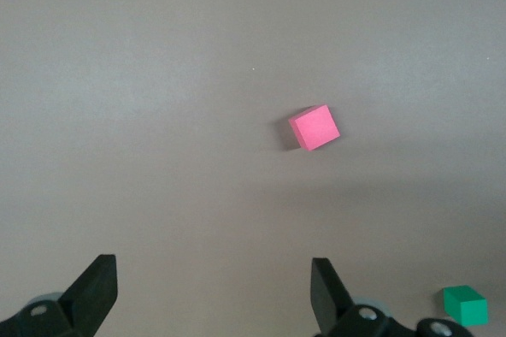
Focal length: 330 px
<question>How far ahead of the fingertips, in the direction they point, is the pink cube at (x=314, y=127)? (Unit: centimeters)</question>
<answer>About 40.1 cm, forward only.</answer>
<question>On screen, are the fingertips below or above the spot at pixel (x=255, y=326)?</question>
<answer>The fingertips appear above the spot at pixel (x=255, y=326) in the picture.</answer>
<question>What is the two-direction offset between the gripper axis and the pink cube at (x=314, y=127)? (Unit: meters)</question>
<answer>It's 0.144 m to the right and 0.068 m up in the gripper's frame.</answer>
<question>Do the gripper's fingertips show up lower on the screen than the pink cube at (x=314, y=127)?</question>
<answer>Yes.</answer>
